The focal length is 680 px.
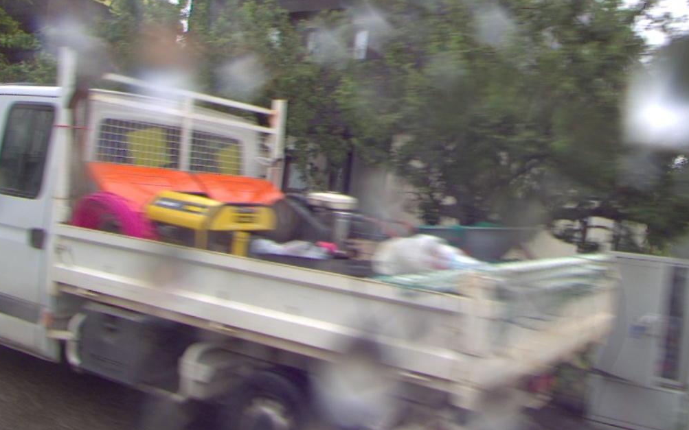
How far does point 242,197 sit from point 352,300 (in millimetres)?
2623

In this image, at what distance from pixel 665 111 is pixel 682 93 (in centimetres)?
128

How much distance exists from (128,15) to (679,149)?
327 inches

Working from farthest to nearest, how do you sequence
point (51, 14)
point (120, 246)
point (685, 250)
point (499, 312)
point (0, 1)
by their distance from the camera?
point (0, 1)
point (51, 14)
point (685, 250)
point (120, 246)
point (499, 312)

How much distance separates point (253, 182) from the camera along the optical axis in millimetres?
6007

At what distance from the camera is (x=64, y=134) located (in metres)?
4.69

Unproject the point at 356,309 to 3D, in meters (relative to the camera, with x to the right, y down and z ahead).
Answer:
(0.07, 0.44, 3.30)

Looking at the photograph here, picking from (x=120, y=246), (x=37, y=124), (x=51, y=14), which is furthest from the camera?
(x=51, y=14)

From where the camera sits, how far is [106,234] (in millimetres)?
4520

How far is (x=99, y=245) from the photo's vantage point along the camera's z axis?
4457 millimetres

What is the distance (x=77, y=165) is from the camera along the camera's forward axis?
4876mm

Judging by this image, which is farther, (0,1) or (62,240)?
(0,1)

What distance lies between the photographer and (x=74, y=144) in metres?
4.84

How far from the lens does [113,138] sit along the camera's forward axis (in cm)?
500

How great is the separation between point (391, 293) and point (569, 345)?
120 cm

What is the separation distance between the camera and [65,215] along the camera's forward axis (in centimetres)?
473

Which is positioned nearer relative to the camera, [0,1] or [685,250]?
[685,250]

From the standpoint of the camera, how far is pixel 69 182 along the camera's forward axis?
4.78 meters

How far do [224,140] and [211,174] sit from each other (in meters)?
0.30

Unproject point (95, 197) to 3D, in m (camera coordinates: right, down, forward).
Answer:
(-1.58, -0.11, 4.68)

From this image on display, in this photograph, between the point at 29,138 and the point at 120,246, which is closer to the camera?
the point at 120,246

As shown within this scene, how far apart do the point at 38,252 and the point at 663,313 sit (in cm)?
445

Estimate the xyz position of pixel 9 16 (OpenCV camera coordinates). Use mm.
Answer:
(-9656, -5604, 21748)
